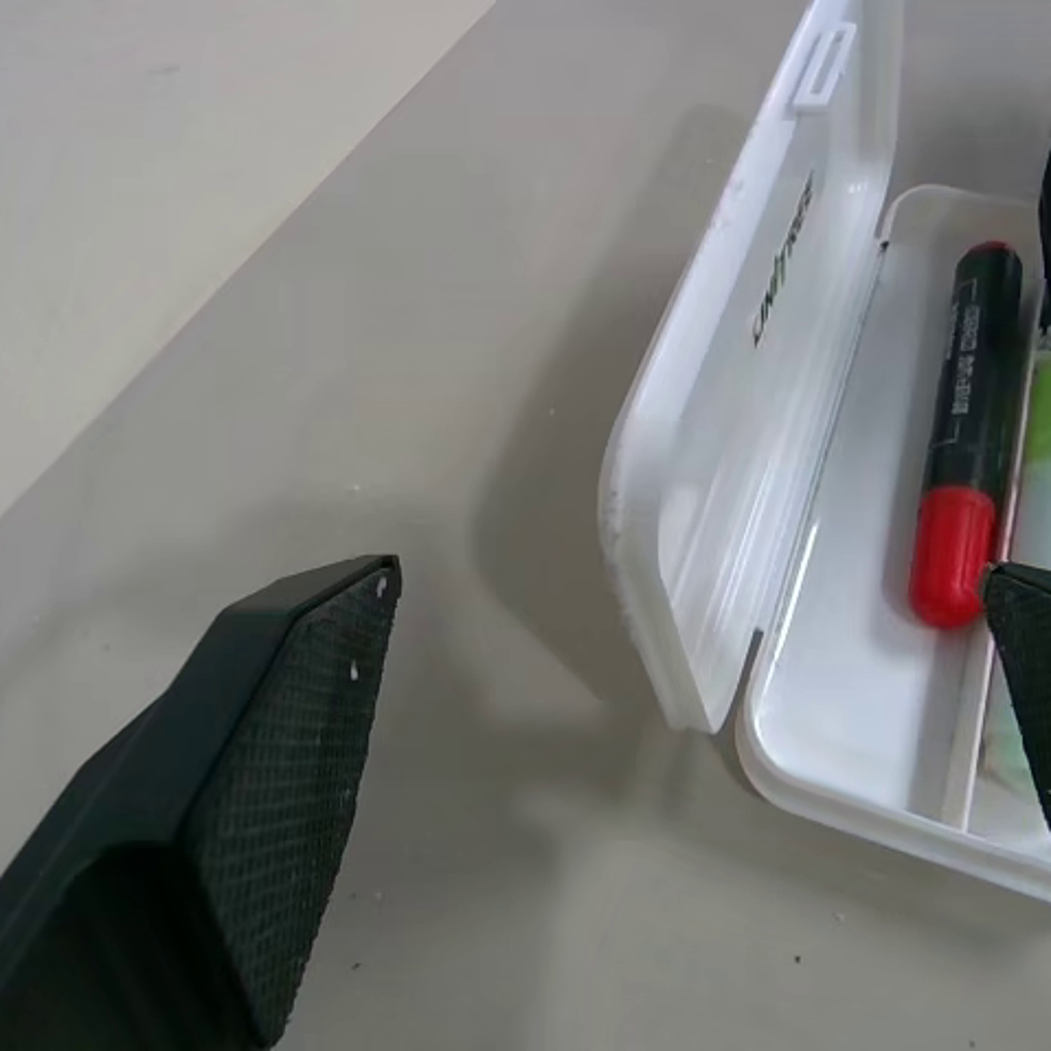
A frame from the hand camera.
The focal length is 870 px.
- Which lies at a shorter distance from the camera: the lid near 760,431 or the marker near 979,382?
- The lid.
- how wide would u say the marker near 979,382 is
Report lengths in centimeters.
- Around 1.9 centimeters.
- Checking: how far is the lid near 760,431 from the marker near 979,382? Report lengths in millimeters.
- Around 79 millimeters.
